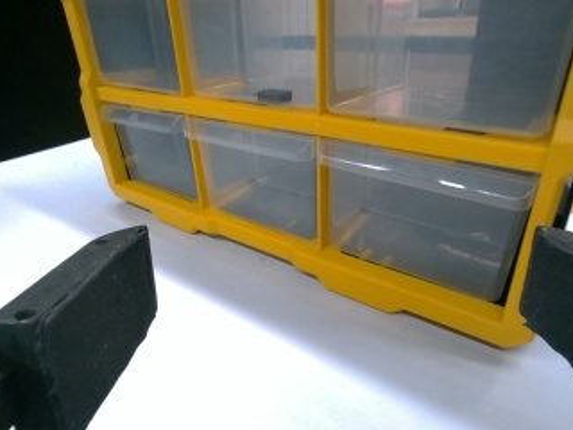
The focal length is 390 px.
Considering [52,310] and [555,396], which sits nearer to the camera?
[52,310]

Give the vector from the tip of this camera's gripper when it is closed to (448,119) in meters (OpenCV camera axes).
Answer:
(0.066, -0.054, 0.076)

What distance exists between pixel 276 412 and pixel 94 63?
33.0 centimetres

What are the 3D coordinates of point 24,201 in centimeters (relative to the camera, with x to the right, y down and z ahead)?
(-28.8, -1.5, 43.6)

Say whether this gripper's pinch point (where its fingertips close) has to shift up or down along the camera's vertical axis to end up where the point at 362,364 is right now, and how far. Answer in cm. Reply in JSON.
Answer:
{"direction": "down", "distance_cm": 7.6}

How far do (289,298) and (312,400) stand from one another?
81 millimetres

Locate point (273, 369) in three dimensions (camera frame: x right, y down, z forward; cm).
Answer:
(-0.7, 8.5, 21.5)

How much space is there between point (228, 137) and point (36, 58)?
0.649 metres

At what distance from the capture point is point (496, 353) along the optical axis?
0.699 ft

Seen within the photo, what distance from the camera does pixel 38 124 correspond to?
75.3 cm

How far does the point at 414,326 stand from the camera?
23.6cm

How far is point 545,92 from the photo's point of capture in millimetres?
159

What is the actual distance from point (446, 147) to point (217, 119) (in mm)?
162

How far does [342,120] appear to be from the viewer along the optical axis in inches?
8.72

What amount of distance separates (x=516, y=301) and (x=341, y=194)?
115 mm

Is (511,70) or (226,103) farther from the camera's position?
(226,103)

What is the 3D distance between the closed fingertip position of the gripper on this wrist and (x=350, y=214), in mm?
142

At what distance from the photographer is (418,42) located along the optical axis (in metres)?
0.184

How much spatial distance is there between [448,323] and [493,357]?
0.029m

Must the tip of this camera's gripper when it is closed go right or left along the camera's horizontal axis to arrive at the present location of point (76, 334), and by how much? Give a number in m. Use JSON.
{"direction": "left", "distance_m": 0.049}

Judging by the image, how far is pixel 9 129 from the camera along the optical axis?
28.17 inches

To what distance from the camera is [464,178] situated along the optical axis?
0.618 ft

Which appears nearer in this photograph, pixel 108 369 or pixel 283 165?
pixel 108 369

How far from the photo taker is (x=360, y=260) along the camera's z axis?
0.260m

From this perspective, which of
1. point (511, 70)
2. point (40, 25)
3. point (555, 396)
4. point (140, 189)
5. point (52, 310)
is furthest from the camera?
point (40, 25)

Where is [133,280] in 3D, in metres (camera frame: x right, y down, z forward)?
(-0.034, 0.014, 0.087)

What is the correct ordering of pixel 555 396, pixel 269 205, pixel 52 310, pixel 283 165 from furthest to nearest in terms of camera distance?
pixel 269 205 > pixel 283 165 > pixel 555 396 > pixel 52 310
